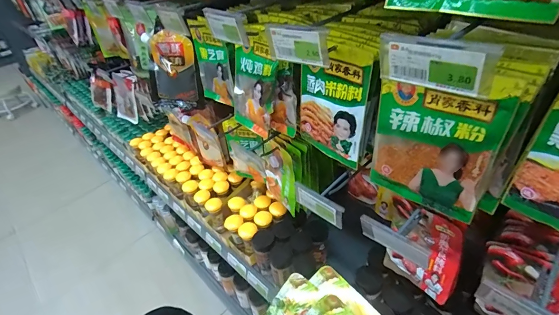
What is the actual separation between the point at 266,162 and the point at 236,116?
0.16 m

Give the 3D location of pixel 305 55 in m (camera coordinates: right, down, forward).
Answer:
(0.032, -0.124, 0.376)

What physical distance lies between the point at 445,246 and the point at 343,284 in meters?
0.34

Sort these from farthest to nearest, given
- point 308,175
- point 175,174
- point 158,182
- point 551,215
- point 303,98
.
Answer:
point 158,182 > point 175,174 > point 308,175 > point 303,98 > point 551,215

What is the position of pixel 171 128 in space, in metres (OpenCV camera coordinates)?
(-0.405, -0.110, 1.154)

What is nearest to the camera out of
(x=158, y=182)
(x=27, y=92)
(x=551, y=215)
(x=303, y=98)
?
(x=551, y=215)

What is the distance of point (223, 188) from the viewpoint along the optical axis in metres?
0.91

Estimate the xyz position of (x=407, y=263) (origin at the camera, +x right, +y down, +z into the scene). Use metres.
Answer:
(0.230, 0.190, 0.553)

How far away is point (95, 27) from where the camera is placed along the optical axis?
1062 mm

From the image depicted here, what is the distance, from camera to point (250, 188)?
3.096 ft

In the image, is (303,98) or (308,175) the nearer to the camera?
(303,98)

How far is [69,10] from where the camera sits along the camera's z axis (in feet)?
3.76

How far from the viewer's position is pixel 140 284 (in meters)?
1.46

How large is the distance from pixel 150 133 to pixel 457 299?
1.06 meters

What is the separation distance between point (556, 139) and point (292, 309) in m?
0.31

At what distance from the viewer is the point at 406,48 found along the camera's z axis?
0.28 meters

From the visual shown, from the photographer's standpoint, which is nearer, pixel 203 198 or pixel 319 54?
pixel 319 54

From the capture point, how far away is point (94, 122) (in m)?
1.45

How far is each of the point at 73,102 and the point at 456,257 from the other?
5.758 feet

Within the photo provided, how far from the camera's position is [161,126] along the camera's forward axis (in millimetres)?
1184

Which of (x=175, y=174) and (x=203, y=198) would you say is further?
(x=175, y=174)

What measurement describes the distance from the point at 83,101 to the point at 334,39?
1.51m

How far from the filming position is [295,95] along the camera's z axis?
0.53m
